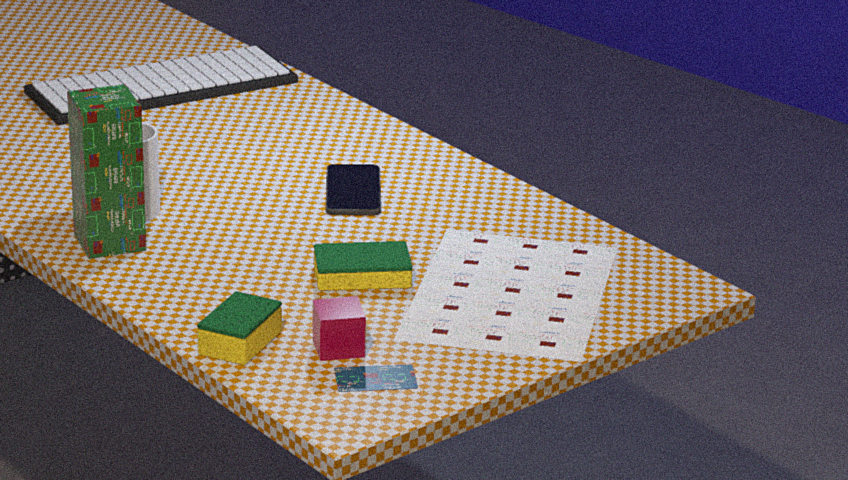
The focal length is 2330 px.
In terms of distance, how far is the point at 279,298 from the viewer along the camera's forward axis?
8.773 feet

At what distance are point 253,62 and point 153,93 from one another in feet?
0.587

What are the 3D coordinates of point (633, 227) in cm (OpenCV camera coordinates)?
(40.6, -2.4, 451.5)

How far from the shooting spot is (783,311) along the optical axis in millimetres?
4203

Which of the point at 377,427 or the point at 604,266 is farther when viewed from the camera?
the point at 604,266

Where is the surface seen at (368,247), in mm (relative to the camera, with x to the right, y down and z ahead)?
(-65, 9, 2735)

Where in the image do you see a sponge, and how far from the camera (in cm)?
(362, 265), 269.2 cm

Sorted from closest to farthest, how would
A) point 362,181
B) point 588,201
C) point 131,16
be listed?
point 362,181
point 131,16
point 588,201

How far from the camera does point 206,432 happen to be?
12.372ft

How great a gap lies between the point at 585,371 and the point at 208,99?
2.893 ft

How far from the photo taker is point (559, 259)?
2.782 m

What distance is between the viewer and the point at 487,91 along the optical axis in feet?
16.868

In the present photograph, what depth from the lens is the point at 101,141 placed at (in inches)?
106.28

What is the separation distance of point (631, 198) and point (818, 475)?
3.524ft

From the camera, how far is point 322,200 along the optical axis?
292.2 centimetres

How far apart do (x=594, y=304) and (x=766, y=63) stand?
2541 millimetres

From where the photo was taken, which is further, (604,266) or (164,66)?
(164,66)

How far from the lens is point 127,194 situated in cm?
274.0

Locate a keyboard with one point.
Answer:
(172, 80)
